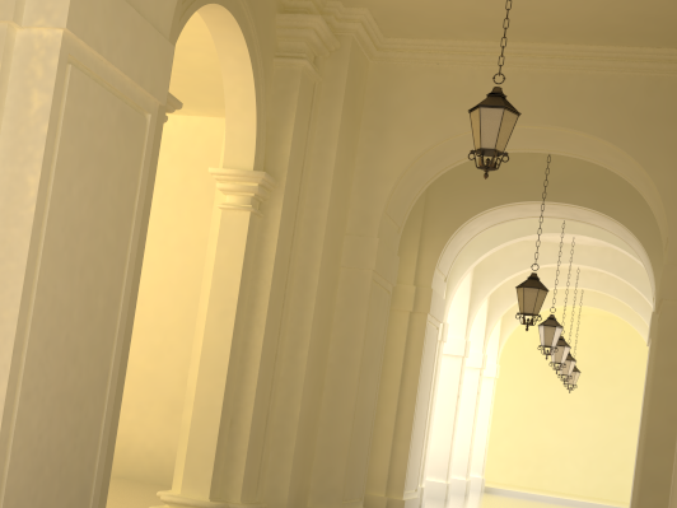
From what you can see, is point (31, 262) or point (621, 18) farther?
point (621, 18)

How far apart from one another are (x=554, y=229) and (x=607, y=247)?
3.98 meters

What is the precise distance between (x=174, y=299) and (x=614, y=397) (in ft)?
76.9

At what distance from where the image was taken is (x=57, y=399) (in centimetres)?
668

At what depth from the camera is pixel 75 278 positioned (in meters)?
6.79

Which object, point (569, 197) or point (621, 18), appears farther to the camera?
point (569, 197)

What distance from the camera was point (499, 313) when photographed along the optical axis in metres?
31.5

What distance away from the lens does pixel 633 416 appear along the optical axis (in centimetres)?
3900

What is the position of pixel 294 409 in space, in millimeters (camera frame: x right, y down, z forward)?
(-535, 1889, 13427)

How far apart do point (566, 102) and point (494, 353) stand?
21422 millimetres

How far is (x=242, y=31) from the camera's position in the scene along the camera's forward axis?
1206 centimetres

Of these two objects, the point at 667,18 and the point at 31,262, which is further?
the point at 667,18

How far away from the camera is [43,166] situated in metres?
6.32

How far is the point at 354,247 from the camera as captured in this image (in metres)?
14.6

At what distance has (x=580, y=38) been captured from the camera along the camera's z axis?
551 inches

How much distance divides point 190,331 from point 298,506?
664cm

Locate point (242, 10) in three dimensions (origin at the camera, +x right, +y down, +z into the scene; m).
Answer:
(-1.03, -2.58, 12.10)

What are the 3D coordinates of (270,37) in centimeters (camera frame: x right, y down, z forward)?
(-80, -250, 1319)

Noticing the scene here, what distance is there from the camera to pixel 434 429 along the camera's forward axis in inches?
1081

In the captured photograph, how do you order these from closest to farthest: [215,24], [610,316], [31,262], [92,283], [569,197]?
[31,262] < [92,283] < [215,24] < [569,197] < [610,316]

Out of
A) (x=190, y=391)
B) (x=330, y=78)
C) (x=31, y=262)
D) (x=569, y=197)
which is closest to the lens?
(x=31, y=262)

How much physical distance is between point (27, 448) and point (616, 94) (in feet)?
32.5

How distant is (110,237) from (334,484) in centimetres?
774
